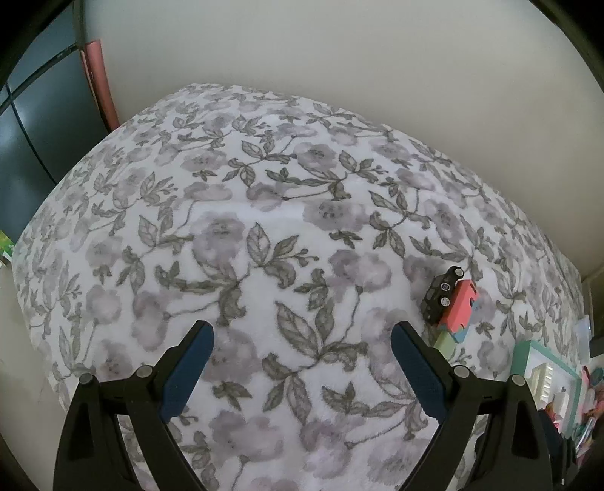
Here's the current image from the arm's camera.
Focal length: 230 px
Q1. What distance is point (332, 180) from the camera at?
A1. approx. 30.0 centimetres

Q2. Camera-to-point (459, 183) range?
A2. approx. 33.1 centimetres

Q3. How far away does point (220, 79) sit from the point where this was shot?
A3. approx. 48.4 centimetres

Q4. Tell me the distance from the viewpoint to point (364, 194).
A4. approx. 29.2 centimetres

Q5. I'd like the distance from the camera to point (410, 428).
A5. approx. 16.2 centimetres

Q6. Camera distance of point (124, 257)?
A6. approx. 22.4 centimetres

